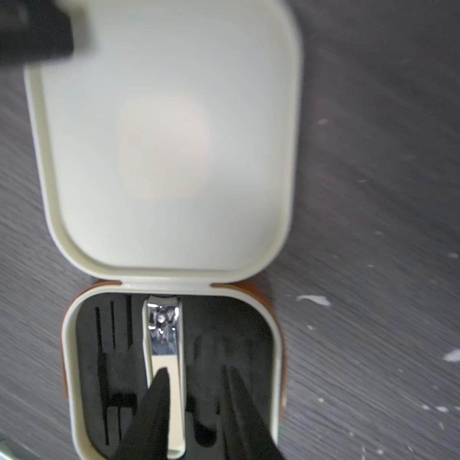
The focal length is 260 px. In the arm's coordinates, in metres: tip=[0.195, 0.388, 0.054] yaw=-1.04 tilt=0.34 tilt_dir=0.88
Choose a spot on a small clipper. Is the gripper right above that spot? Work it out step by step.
Small clipper: at (162, 309)
Going straight down, the gripper lands at: (215, 334)
Offset right in the picture ≈ -0.026 m
Offset up in the picture ≈ 0.012 m
Picture right, in the arm's axes = (cos(yaw), sin(yaw)) = (cos(-1.04), sin(-1.04)) = (0.506, -0.862)
Picture up, in the arm's axes = (-sin(yaw), cos(yaw)) = (0.862, 0.506)
Move = offset right * picture right + offset up * picture up = -0.026 * (0.506, -0.862) + 0.012 * (0.862, 0.506) = (-0.003, 0.028) m
Target = tip + move = (0.195, 0.388) + (-0.003, 0.028) = (0.192, 0.416) m
Length of the move = sqrt((-0.003)^2 + 0.028^2) = 0.028 m
Lined up (within 0.02 m)? 0.028 >= 0.02, so no
